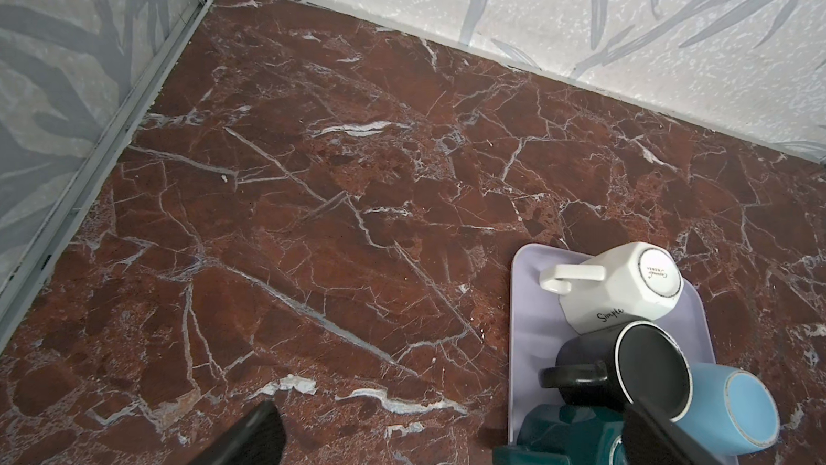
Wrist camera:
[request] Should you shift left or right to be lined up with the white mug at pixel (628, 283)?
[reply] It's right for the white mug at pixel (628, 283).
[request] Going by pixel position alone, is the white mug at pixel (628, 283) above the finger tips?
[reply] Yes.
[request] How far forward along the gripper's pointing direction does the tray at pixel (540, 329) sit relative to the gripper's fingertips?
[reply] Approx. 24.4 cm.
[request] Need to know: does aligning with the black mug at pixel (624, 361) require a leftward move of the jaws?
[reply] No
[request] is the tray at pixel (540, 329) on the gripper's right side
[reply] Yes
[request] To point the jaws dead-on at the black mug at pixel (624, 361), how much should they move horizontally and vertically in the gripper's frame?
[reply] Shift 15.2 cm right and 15.3 cm down.
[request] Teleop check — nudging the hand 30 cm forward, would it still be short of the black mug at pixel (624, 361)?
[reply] No
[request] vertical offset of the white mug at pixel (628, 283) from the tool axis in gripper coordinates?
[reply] You'd move 11.2 cm down.
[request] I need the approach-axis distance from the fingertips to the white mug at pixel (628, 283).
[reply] 21.0 cm.
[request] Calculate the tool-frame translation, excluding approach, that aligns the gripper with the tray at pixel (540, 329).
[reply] The gripper should go 10.3 cm right and 19.6 cm down.
